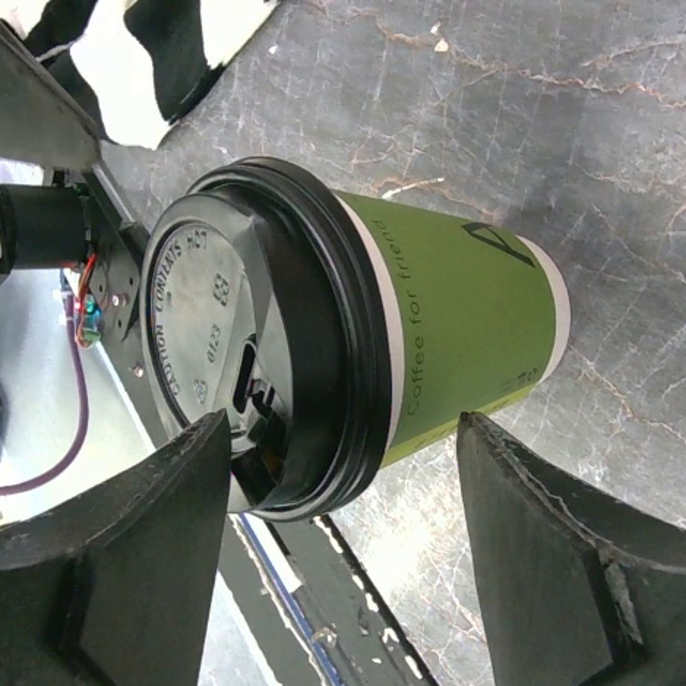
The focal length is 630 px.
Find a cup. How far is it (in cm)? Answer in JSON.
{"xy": [351, 315], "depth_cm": 13.1}
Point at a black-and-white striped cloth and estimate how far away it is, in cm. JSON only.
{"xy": [136, 54], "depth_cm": 38.5}
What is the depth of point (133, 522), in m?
0.08
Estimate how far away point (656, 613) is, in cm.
5.3
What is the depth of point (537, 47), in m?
0.21
